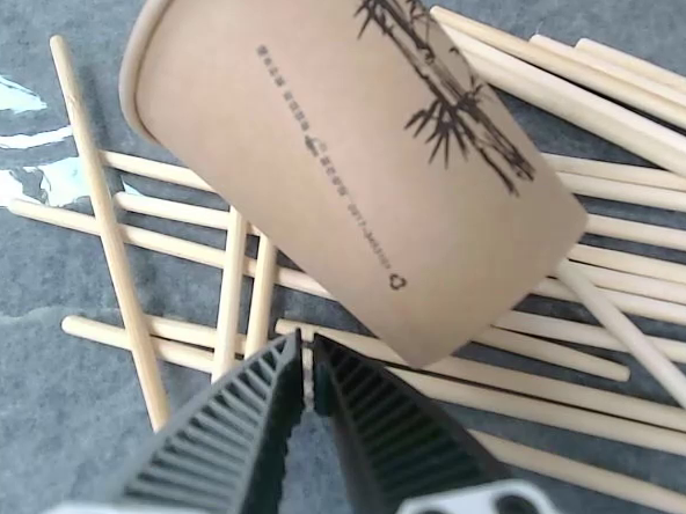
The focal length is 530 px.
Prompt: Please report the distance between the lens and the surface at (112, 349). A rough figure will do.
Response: Approx. 14 centimetres.

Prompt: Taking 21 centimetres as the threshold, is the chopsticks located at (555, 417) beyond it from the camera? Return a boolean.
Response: False

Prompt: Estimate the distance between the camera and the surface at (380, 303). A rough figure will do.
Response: Approx. 9 centimetres.

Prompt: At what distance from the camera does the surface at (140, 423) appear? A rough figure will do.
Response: Approx. 14 centimetres.

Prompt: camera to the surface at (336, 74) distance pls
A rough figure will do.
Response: Approx. 8 centimetres.

